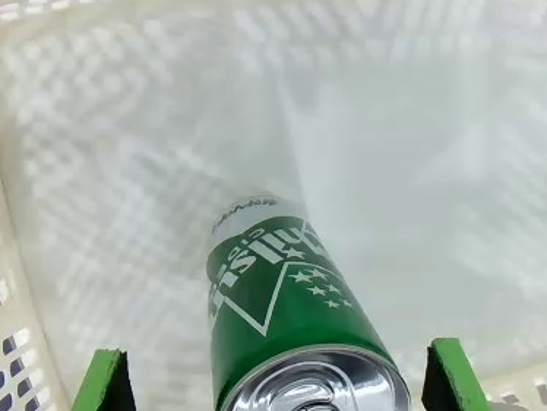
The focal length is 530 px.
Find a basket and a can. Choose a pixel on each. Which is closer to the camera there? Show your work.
Basket: pixel (477, 56), depth: about 24.1 cm
Can: pixel (312, 395), depth: about 12.8 cm
Depths: 12.8 < 24.1
Closer to the camera: can
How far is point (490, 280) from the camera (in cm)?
28.1
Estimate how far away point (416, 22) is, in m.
0.23
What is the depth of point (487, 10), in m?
0.23
